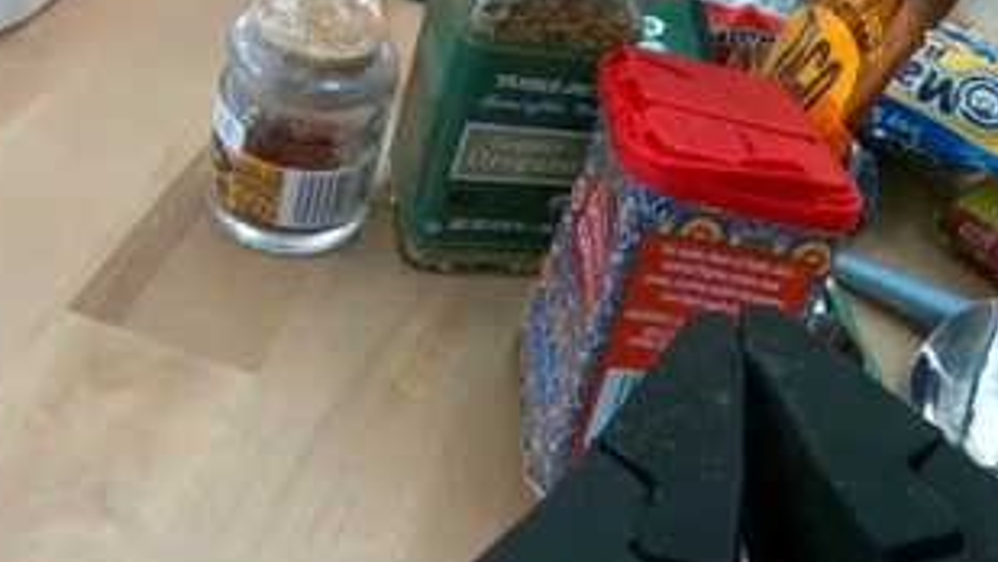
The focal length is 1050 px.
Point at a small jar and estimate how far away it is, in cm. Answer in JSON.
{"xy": [305, 108], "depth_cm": 23.4}
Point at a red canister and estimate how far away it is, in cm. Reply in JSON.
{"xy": [673, 237], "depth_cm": 18.3}
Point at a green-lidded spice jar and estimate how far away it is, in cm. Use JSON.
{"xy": [528, 46], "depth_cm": 22.9}
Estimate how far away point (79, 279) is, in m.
0.23
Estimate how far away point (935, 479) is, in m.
0.07
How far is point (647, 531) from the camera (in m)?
0.06
